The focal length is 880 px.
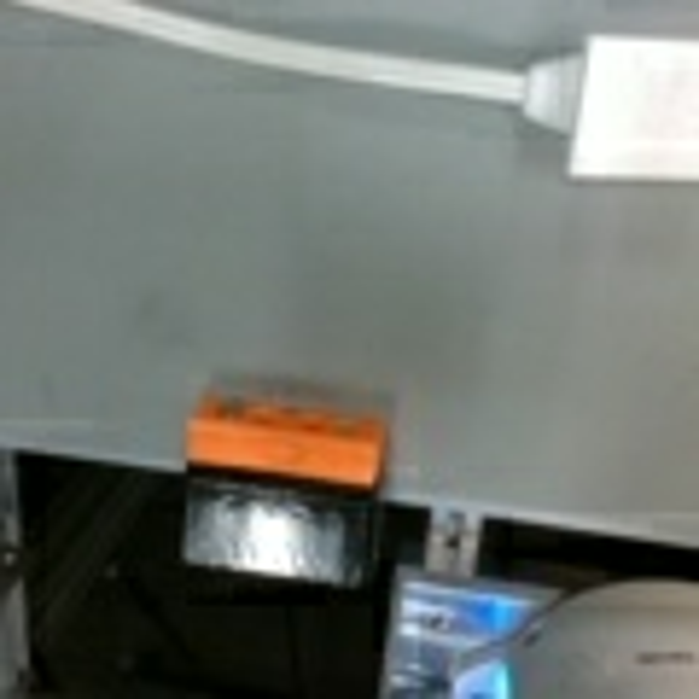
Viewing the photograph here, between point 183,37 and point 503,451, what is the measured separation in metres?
0.144

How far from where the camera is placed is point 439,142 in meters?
0.232

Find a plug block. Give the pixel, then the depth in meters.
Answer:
[643,107], 0.199 meters

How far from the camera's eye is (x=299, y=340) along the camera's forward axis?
25.8cm

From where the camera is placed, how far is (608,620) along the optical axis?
14.87 inches

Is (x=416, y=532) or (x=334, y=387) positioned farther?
(x=416, y=532)

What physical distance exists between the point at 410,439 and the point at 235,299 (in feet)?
0.219

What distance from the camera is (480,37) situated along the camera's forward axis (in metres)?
0.221

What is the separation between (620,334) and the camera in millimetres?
245

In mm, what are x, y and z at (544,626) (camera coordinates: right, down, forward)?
(75, 112, 398)

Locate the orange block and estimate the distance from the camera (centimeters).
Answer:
(288,433), 25.7 centimeters

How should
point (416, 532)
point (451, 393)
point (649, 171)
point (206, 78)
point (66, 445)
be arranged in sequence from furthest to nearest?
point (416, 532)
point (66, 445)
point (451, 393)
point (206, 78)
point (649, 171)

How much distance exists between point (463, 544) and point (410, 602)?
3.7cm

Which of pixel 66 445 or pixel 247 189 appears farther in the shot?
pixel 66 445

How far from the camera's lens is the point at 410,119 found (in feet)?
0.757

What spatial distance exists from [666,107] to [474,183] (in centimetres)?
5.3

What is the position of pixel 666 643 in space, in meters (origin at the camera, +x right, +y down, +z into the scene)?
(0.117, 0.108, 0.362)

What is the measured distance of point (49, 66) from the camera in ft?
0.783

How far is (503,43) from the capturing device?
220mm
